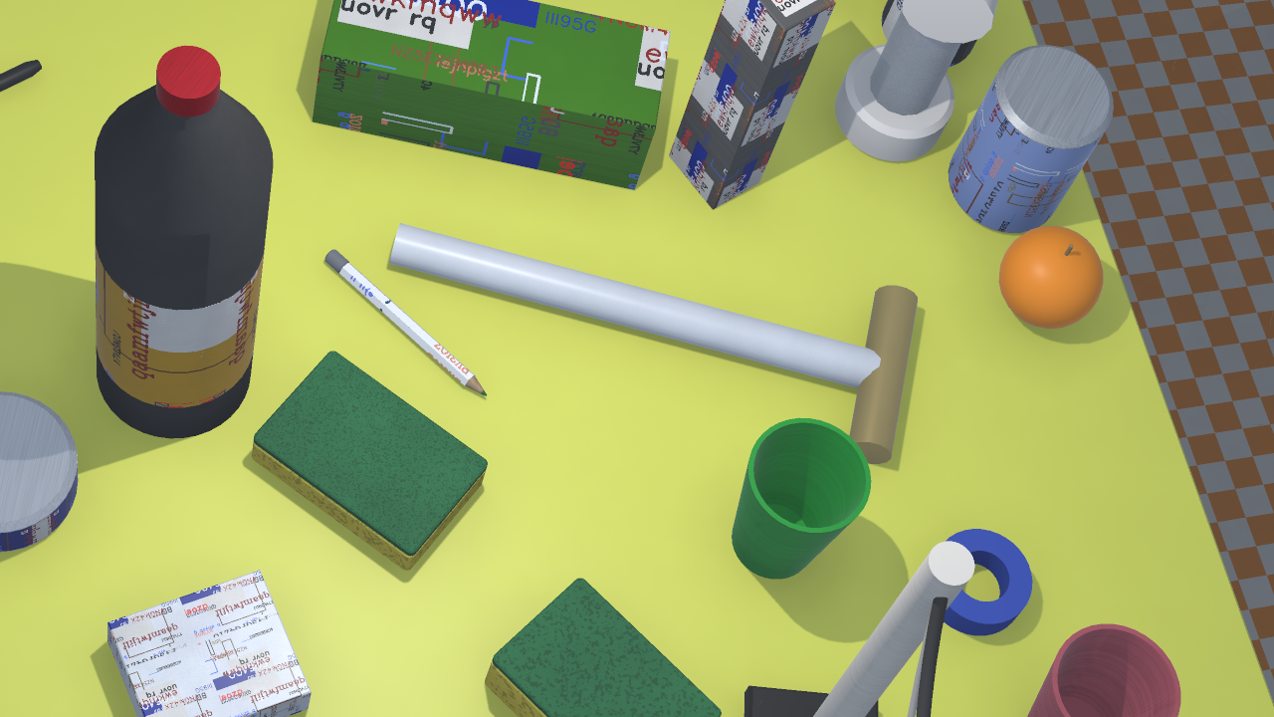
The range from the camera to the spot at <427, 385> is 1.52 m.
The range from the camera to the box at <497, 82> is 1.54 m.
The range from the camera to the cup at <801, 492> is 1.50 m.
The range from the camera to the spot at <167, 611> is 1.40 m.
The range from the camera to the spot at <1116, 672> is 1.46 m.
The range from the camera to the spot at <271, 237> is 1.54 m.
